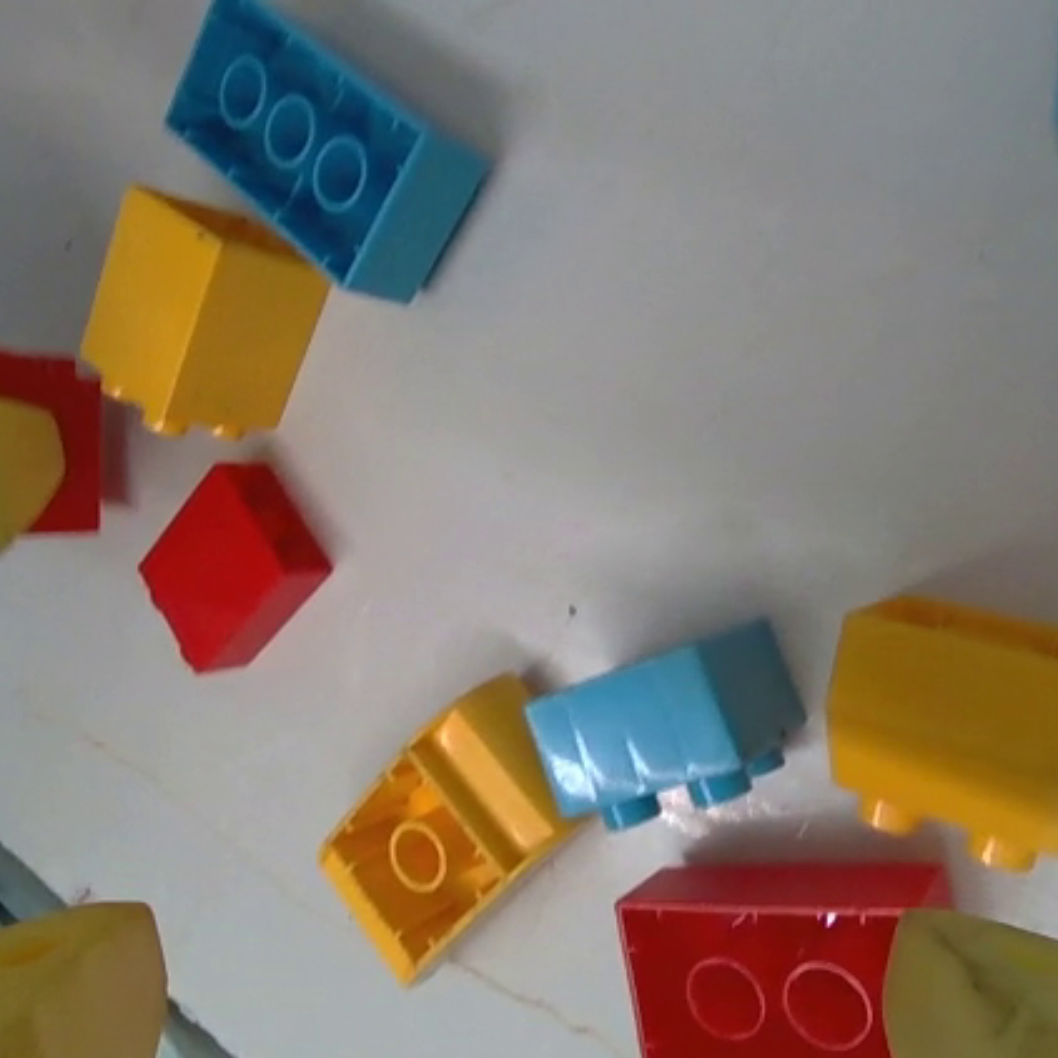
Which way must the small blue lego @ <698, 715> move to reach the light blue lego @ <357, 181>, left or right?
A) left B) right
Answer:
A
Going by the photo, to move the yellow hollow lego @ <963, 713> to where the small blue lego @ <698, 715> is, would you go right or left?
A) right B) left
Answer:
B
Compared with the red lego @ <758, 963>, is the light blue lego @ <357, 181> down or up in the picture?
A) up B) down
Answer:
A
In this wrist-camera shot, is the yellow hollow lego @ <963, 713> to the right or the left of the red lego @ <758, 963>?
A) left B) right
Answer:
B
If the fingers spread to 4 centimetres, is the small blue lego @ <698, 715> narrow enough for them?
A) Yes B) No
Answer:
A
Depth relative to the camera, the yellow hollow lego @ <963, 713> vs the light blue lego @ <357, 181>: closer or farther?
A) farther B) closer
Answer:
B
For moving the red lego @ <758, 963> to the yellow hollow lego @ <963, 713>, state the direction in the image: up or down.
A) up B) down
Answer:
A
To drag the small blue lego @ <698, 715> across to the light blue lego @ <357, 181>, does it go up or down in the image?
A) down B) up
Answer:
B
